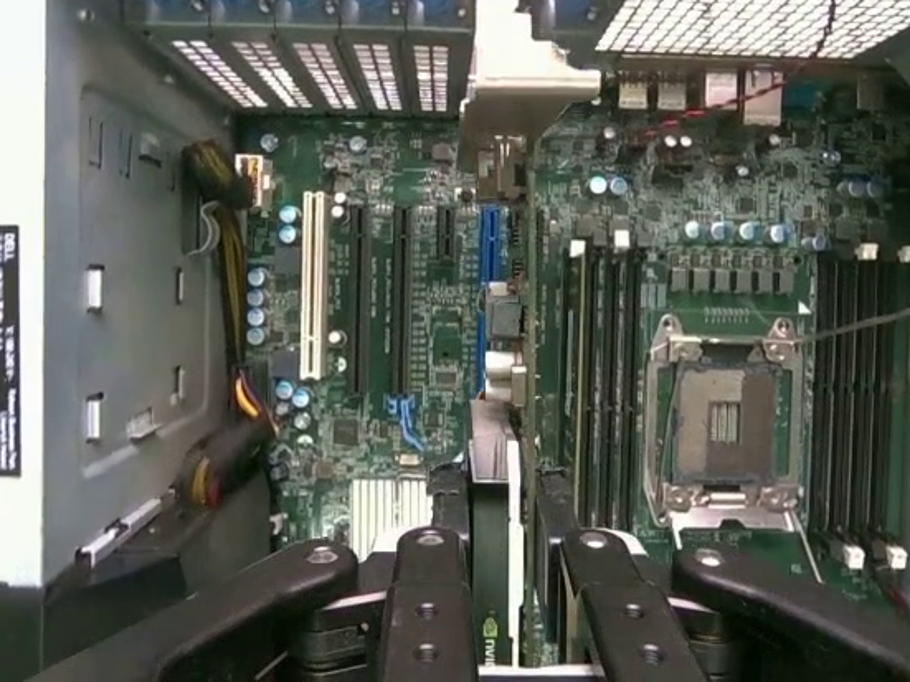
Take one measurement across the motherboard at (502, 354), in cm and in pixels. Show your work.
Actual size ≈ 31.6 cm
Edge pixels: (250, 363), (904, 340)
Size in pixels = √((904 - 250)² + (363 - 340)²) = 654 px
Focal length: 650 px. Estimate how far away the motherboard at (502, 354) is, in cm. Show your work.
Distance = focal length · actual size / size in pixels = 650 · 31.6 / 654 = 31.4 cm
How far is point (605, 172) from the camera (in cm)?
31.1
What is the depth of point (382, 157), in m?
0.309
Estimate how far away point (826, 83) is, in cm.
29.9
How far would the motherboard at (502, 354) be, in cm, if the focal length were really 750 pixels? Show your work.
Distance = focal length · actual size / size in pixels = 750 · 31.6 / 654 = 36.2 cm
